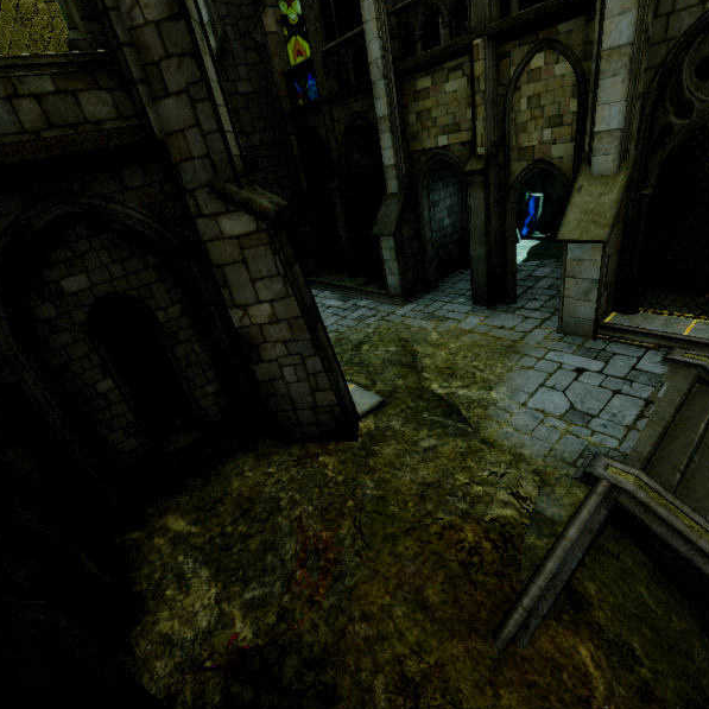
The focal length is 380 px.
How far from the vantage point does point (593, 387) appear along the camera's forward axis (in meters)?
7.69

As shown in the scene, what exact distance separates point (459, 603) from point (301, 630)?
1.84 m

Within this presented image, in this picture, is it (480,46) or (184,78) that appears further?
(480,46)

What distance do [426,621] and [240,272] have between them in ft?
16.7

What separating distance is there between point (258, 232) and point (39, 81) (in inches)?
112

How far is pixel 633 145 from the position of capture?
755cm

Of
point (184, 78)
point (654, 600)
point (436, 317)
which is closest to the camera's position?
point (184, 78)

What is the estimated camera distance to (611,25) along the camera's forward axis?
6882 millimetres

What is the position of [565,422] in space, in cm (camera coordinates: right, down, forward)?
(382, 123, 701)

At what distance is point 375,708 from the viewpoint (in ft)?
11.9

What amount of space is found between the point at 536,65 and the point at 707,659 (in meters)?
10.8

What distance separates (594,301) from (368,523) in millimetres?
7101

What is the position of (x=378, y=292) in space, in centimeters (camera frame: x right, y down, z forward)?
(85, -228, 1401)

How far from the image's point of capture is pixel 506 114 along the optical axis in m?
9.25

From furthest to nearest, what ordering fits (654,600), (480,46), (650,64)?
(480,46) → (650,64) → (654,600)

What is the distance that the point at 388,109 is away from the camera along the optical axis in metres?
11.0

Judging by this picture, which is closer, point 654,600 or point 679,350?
point 654,600

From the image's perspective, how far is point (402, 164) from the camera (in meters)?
11.7

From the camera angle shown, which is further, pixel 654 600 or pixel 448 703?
pixel 654 600

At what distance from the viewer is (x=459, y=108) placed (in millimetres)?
9998

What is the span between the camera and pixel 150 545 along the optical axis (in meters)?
5.72

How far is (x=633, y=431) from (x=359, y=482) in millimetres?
4687

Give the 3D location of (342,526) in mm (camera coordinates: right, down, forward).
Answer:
(-180, 2480, 5478)
